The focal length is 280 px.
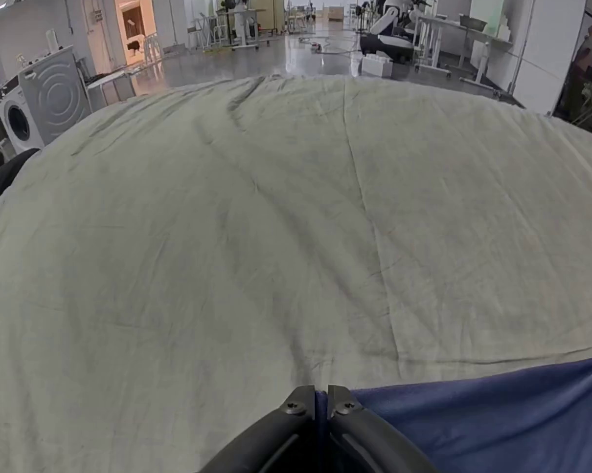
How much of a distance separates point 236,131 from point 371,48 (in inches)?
142.12

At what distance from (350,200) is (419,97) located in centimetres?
47.9

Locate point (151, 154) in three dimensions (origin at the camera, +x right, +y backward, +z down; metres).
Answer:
(-0.242, -0.420, -0.141)

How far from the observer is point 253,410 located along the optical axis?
15.7cm

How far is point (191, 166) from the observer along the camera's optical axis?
37.2cm

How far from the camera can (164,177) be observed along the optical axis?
0.360 metres

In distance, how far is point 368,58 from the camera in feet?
8.373

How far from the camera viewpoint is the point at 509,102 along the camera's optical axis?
2.365 m

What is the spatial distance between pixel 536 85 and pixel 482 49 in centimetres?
146.4

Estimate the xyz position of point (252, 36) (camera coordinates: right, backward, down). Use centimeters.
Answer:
(-97.5, -483.4, -414.4)

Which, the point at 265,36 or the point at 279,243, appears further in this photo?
the point at 265,36

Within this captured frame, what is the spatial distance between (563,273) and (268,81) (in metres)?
0.753

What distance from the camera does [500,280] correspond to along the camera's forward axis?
216mm

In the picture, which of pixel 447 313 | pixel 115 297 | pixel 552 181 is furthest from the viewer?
pixel 552 181

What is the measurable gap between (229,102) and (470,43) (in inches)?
199.56

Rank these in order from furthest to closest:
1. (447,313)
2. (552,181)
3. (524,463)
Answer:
(552,181), (447,313), (524,463)

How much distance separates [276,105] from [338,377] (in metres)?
0.514

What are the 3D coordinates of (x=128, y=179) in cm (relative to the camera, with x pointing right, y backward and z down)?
(-25.3, -37.2, -9.2)

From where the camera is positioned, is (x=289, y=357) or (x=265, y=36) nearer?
(x=289, y=357)

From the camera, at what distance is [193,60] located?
4.161m

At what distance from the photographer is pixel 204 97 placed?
0.625 metres

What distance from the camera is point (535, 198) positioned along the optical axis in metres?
0.310

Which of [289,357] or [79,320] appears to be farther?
[79,320]
